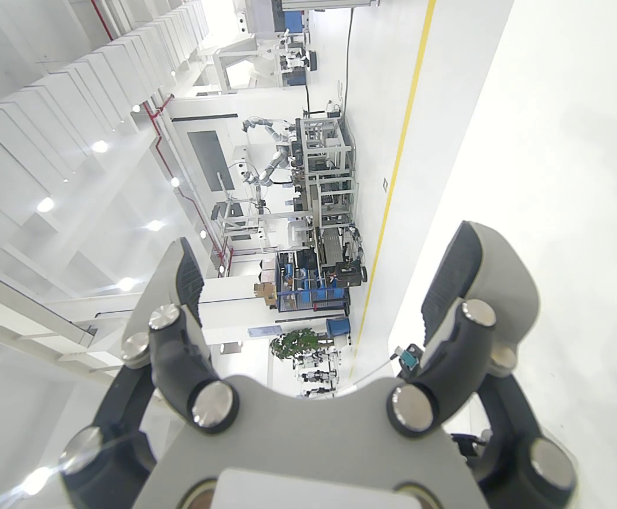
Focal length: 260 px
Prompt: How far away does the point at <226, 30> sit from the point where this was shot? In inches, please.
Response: I'd say 224.3 in.

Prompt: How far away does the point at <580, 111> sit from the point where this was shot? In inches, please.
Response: I'd say 7.4 in.

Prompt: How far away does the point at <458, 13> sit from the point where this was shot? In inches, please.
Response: I'd say 49.0 in.

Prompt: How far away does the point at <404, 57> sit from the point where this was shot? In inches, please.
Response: I'd say 74.2 in.

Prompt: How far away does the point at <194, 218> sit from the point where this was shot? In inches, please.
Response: I'd say 286.7 in.

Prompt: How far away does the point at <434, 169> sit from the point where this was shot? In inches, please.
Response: I'd say 67.8 in.

